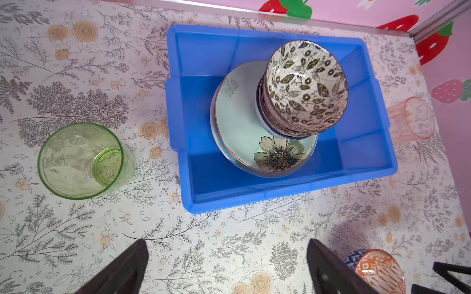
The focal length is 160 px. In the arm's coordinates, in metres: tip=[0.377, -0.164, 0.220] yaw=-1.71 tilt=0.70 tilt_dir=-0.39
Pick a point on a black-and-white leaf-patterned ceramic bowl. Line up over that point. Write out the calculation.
Black-and-white leaf-patterned ceramic bowl: pixel (305, 79)
Where the gripper would land: (201, 210)
Gap right in the picture ≈ 0.142 m
Gap up in the picture ≈ 0.189 m
Picture right, in the arm's axes = (cos(yaw), sin(yaw)) = (cos(-1.71), sin(-1.71)) = (-0.139, -0.990)
Picture up, in the arm's axes = (-sin(yaw), cos(yaw)) = (0.990, -0.139)
Move = gap right · picture right + gap up · picture up = 0.142 · (-0.139, -0.990) + 0.189 · (0.990, -0.139) = (0.167, -0.167) m
New position = tip + move = (0.377, -0.164) + (0.167, -0.167) = (0.544, -0.331) m
Distance to move = √(0.167² + (-0.167)²) = 0.236 m
Lined up to begin with (within 0.02 m)? 0.236 ≥ 0.02, so no
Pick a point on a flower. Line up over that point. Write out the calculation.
Flower: pixel (85, 31)
Where the gripper would land: (201, 210)
Gap right in the picture ≈ -0.218 m
Gap up in the picture ≈ 0.300 m
Picture right, in the arm's axes = (cos(yaw), sin(yaw)) = (cos(-1.71), sin(-1.71)) = (-0.139, -0.990)
Picture up, in the arm's axes = (-sin(yaw), cos(yaw)) = (0.990, -0.139)
Move = gap right · picture right + gap up · picture up = -0.218 · (-0.139, -0.990) + 0.300 · (0.990, -0.139) = (0.327, 0.174) m
New position = tip + move = (0.377, -0.164) + (0.327, 0.174) = (0.704, 0.010) m
Distance to move = √(0.327² + 0.174²) = 0.370 m
Lined up to begin with (within 0.02 m)? 0.370 ≥ 0.02, so no
